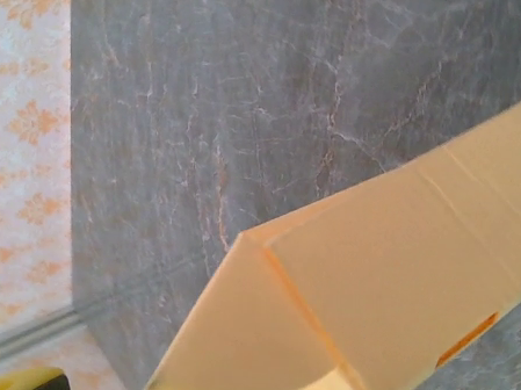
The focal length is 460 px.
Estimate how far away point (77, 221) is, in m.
0.612
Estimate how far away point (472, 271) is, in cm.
9.9
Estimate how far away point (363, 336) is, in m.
0.087
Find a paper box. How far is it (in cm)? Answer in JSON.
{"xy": [337, 304], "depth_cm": 8.8}
